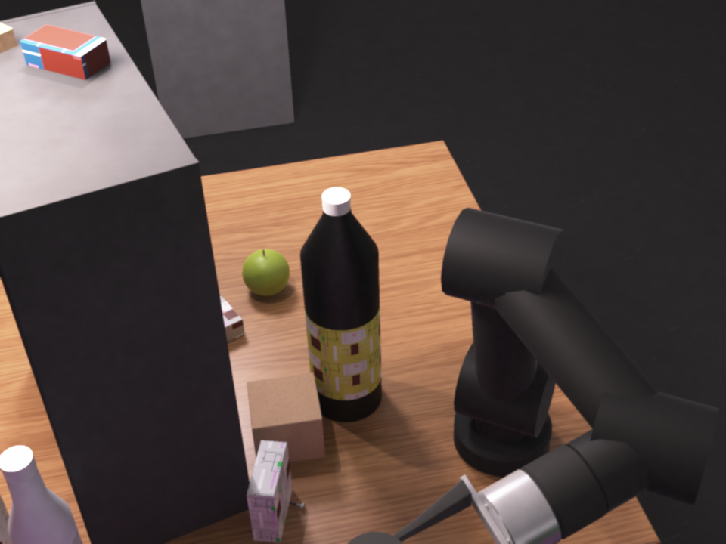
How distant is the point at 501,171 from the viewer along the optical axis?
292.1 centimetres

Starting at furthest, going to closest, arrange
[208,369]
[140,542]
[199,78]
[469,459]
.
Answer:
1. [199,78]
2. [469,459]
3. [140,542]
4. [208,369]

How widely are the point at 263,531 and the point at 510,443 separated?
0.30m

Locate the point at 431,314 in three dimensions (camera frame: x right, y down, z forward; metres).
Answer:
(0.094, 0.059, 1.382)

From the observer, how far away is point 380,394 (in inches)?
49.29

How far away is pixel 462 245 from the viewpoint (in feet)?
3.06

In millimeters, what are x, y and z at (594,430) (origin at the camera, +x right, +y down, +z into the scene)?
(199, 136, 864)

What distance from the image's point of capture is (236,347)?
1.34 metres

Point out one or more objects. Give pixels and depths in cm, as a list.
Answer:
- bottle (342, 311): 111.8 cm

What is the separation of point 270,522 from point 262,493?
46 mm

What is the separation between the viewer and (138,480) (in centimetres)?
103.2

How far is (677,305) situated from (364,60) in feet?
4.92

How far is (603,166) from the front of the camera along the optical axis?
292.5 cm

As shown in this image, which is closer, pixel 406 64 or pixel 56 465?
pixel 56 465

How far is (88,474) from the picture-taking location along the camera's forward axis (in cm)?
99.5

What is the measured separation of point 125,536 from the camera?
107.2 centimetres

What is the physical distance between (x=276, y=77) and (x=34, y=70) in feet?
6.91

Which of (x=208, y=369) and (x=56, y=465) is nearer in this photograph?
(x=208, y=369)
